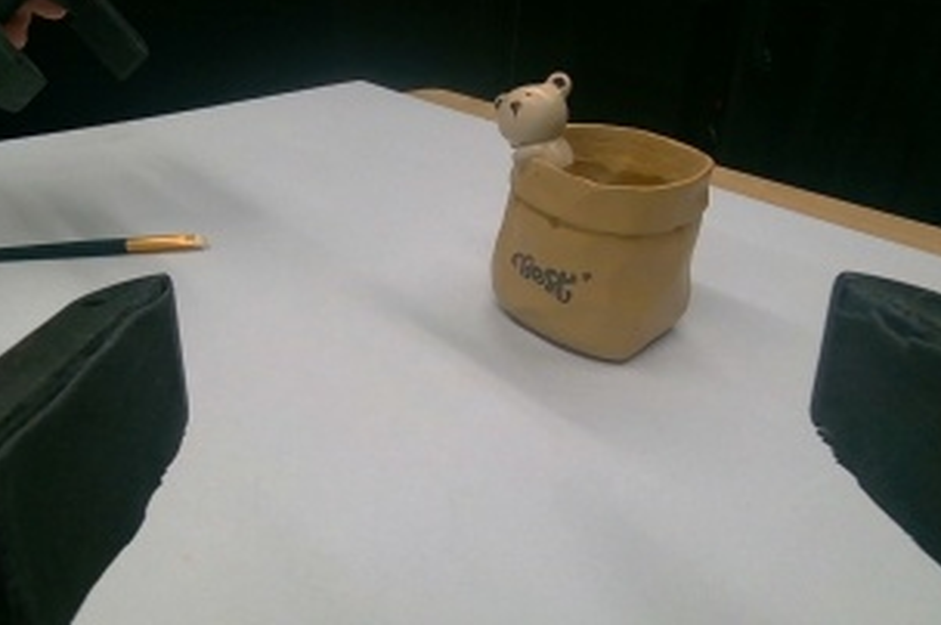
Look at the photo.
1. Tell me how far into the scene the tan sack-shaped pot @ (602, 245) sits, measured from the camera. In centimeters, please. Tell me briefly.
The depth of the tan sack-shaped pot @ (602, 245) is 25.0 cm.
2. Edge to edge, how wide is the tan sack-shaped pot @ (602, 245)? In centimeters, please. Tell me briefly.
The tan sack-shaped pot @ (602, 245) measures 7.5 cm across.
